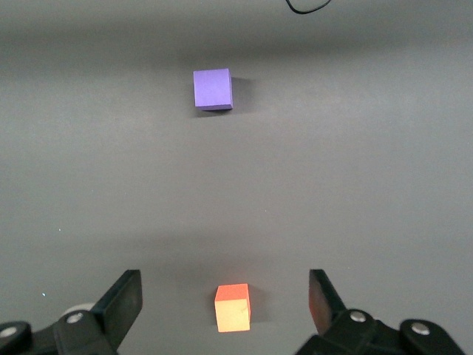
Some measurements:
To fit around the orange block at pixel <232, 299>, the fingers should spread 6 cm.
From the viewpoint of this photo, the purple block at pixel <212, 84> is 49 cm away.
The straight-line distance between the orange block at pixel <232, 299> and the purple block at pixel <212, 84> is 39 cm.
